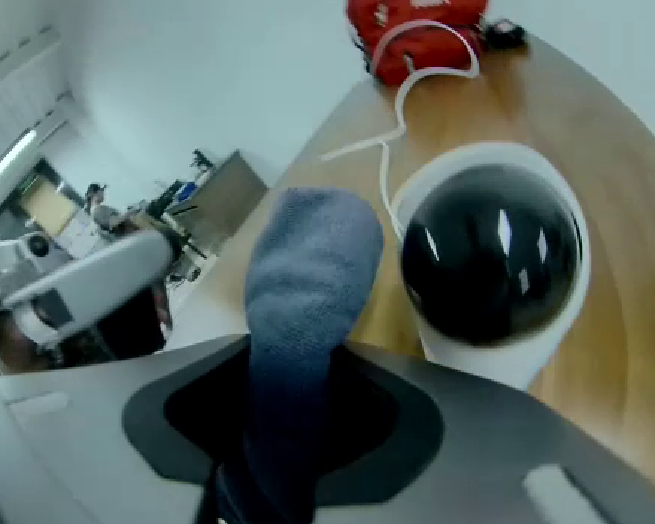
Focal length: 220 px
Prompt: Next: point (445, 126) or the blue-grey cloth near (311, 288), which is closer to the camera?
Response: Weighing point (445, 126) against the blue-grey cloth near (311, 288) for camera distance, the nearer is the blue-grey cloth near (311, 288).

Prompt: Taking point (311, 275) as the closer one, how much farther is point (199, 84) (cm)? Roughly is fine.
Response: The additional distance from the camera to point (199, 84), beyond point (311, 275), is 83 centimeters.

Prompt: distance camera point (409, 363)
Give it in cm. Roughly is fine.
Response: Point (409, 363) is at a depth of 8 centimeters.

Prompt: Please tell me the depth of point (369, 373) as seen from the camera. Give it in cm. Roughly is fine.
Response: The distance from the camera to point (369, 373) comes out to 8 centimeters.

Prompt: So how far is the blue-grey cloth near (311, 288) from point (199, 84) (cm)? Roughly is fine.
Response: The real-world distance between the blue-grey cloth near (311, 288) and point (199, 84) is approximately 151 centimeters.

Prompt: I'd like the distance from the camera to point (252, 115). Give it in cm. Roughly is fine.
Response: Looking through the camera, point (252, 115) is about 103 centimeters away.

